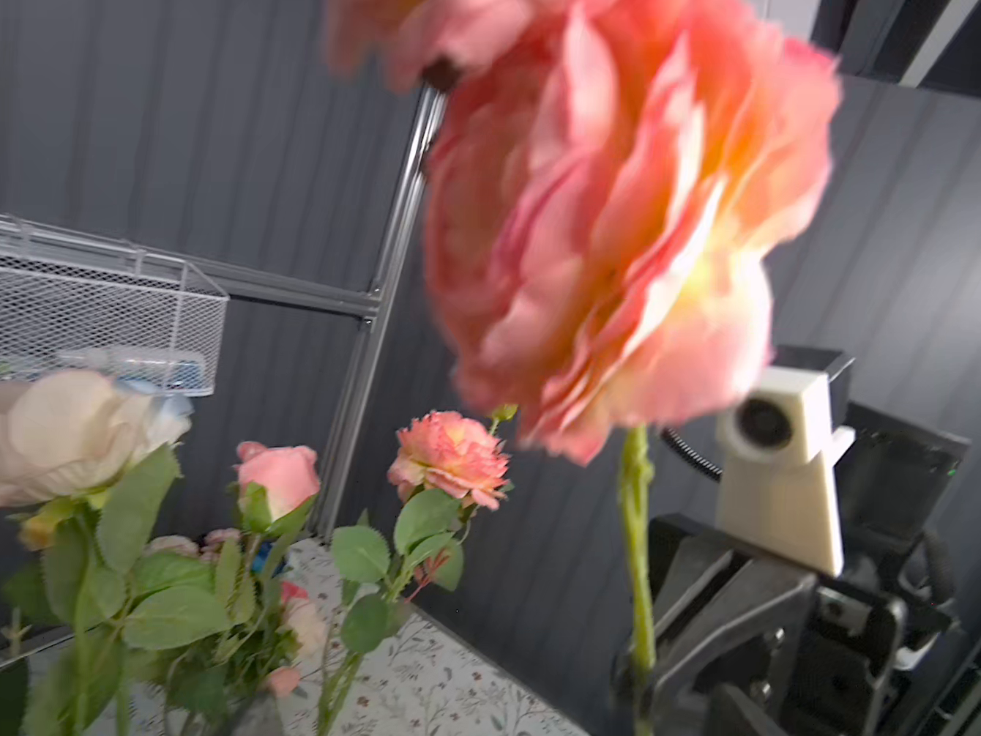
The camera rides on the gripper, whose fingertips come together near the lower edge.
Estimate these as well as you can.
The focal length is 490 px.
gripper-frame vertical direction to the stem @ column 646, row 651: down
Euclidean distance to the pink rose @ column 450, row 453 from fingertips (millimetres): 202
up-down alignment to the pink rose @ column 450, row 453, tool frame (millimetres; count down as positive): 52
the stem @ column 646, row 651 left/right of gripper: right
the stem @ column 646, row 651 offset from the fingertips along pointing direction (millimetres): 50
